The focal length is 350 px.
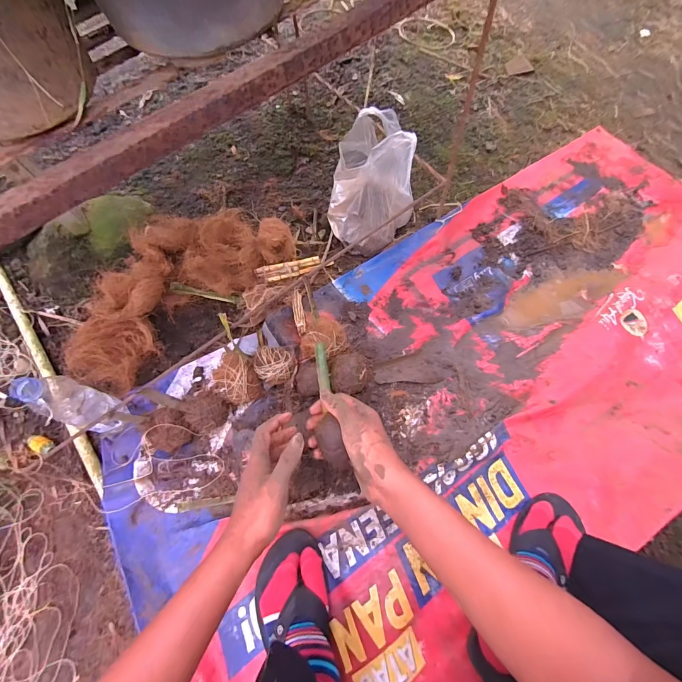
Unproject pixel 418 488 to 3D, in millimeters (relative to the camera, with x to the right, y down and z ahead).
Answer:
(81, 156, 372)

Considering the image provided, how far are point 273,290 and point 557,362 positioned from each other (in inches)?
23.67

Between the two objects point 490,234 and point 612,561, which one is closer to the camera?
point 612,561

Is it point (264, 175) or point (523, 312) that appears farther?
point (264, 175)

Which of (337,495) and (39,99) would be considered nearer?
(39,99)

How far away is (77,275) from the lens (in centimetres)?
79.2

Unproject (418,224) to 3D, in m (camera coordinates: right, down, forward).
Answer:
(0.192, -0.288, 0.875)

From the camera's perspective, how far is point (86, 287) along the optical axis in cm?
79.5

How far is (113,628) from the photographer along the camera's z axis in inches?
22.70

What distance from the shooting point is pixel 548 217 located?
0.863 m

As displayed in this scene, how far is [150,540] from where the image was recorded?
601 millimetres

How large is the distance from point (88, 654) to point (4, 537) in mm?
264

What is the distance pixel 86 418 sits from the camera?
2.042 ft

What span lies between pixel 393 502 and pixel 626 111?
1.301 metres

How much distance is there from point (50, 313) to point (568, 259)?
118.6 cm

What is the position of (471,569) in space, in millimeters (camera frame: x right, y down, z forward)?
(125, 218, 337)

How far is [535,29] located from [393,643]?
1.738 m

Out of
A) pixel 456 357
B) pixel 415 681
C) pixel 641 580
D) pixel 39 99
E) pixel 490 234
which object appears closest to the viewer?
pixel 39 99

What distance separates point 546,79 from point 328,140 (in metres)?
0.696

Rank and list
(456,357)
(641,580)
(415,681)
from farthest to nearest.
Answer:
1. (456,357)
2. (415,681)
3. (641,580)

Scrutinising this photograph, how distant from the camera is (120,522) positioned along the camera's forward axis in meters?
0.596

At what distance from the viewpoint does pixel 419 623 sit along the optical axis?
54.2 centimetres

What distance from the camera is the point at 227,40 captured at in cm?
30.8
